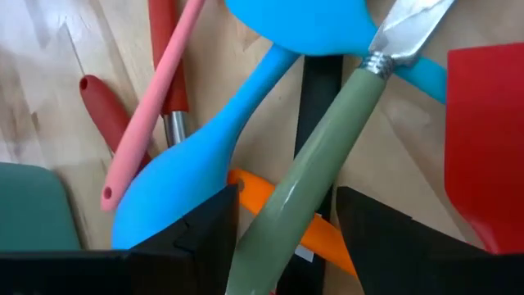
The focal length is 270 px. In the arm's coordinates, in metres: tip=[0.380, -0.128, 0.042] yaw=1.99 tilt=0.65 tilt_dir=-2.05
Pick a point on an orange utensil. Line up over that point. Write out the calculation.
Orange utensil: at (322, 240)
Spot straight below the gripper: (288, 196)
Error right in the image ≈ 0.008 m
Error up in the image ≈ -0.020 m
Image right, in the arm's axes = (cos(yaw), sin(yaw)) = (cos(1.99), sin(1.99)) = (-0.407, 0.913)
Image up, in the arm's axes = (-sin(yaw), cos(yaw)) = (-0.913, -0.407)
Move = error right · image right + error up · image up = 0.008 · (-0.407, 0.913) + (-0.020) · (-0.913, -0.407) = (0.015, 0.015) m
New position = tip + move = (0.380, -0.128) + (0.015, 0.015) = (0.395, -0.113) m
Distance to move = √(0.015² + 0.015²) = 0.021 m
Lined up already (within 0.02 m)? 0.021 ≥ 0.02, so no
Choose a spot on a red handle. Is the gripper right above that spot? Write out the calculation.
Red handle: at (106, 111)
Spot straight below the gripper: (288, 196)
Error right in the image ≈ -0.148 m
Error up in the image ≈ 0.061 m
Image right, in the arm's axes = (cos(yaw), sin(yaw)) = (cos(1.99), sin(1.99)) = (-0.407, 0.913)
Image up, in the arm's axes = (-sin(yaw), cos(yaw)) = (-0.913, -0.407)
Move = error right · image right + error up · image up = -0.148 · (-0.407, 0.913) + 0.061 · (-0.913, -0.407) = (0.005, -0.160) m
New position = tip + move = (0.380, -0.128) + (0.005, -0.160) = (0.385, -0.288) m
Distance to move = √(0.005² + (-0.160)²) = 0.160 m
Lined up (within 0.02 m)? 0.160 ≥ 0.02, so no
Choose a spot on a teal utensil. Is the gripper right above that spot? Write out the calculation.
Teal utensil: at (270, 240)
Spot straight below the gripper: (288, 196)
Error right in the image ≈ -0.001 m
Error up in the image ≈ -0.014 m
Image right, in the arm's axes = (cos(yaw), sin(yaw)) = (cos(1.99), sin(1.99)) = (-0.407, 0.913)
Image up, in the arm's axes = (-sin(yaw), cos(yaw)) = (-0.913, -0.407)
Move = error right · image right + error up · image up = -0.001 · (-0.407, 0.913) + (-0.014) · (-0.913, -0.407) = (0.013, 0.005) m
New position = tip + move = (0.380, -0.128) + (0.013, 0.005) = (0.393, -0.123) m
Distance to move = √(0.013² + 0.005²) = 0.014 m
Lined up (within 0.02 m)? 0.014 < 0.02, so yes
